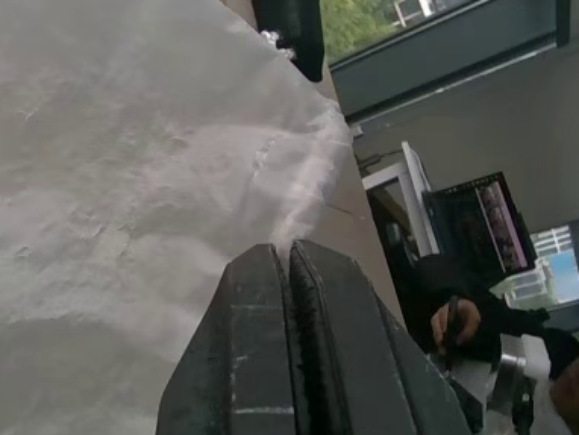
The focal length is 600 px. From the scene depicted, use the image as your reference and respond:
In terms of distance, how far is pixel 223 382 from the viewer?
0.064m

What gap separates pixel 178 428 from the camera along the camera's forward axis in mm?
60

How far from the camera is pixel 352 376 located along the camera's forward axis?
0.211 ft

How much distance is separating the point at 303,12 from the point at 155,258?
0.533 meters

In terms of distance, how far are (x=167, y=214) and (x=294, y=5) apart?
52.8 cm

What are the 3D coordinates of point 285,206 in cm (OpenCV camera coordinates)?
(-0.1, -0.2, 10.1)

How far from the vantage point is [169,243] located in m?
0.110

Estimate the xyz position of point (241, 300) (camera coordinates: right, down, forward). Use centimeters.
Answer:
(-0.6, 1.0, 7.3)

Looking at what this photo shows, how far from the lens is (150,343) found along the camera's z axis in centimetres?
10.3

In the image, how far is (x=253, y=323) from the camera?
0.070 m

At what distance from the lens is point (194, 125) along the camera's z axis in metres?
0.119

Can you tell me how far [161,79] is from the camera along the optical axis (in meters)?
0.121

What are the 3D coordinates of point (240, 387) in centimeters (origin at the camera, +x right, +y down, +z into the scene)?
(-0.5, 1.8, 6.2)

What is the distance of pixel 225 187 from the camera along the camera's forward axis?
0.113 metres

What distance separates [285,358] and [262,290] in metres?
0.012

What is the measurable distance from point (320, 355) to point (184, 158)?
0.060 meters

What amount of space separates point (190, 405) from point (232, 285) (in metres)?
0.019
